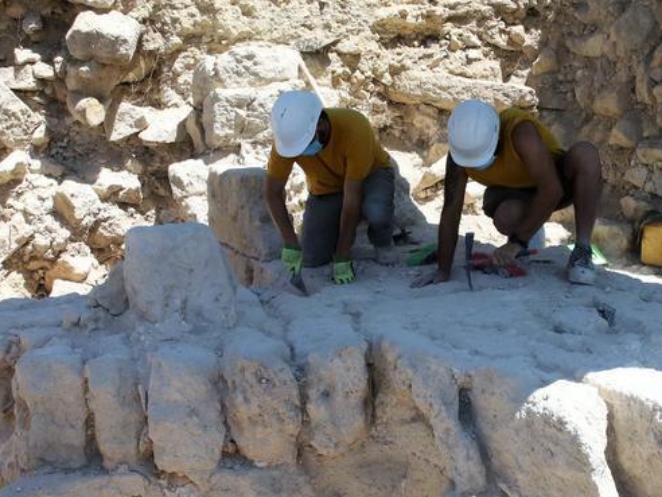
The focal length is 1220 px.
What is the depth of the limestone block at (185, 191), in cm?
655.9
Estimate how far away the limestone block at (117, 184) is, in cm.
679.7
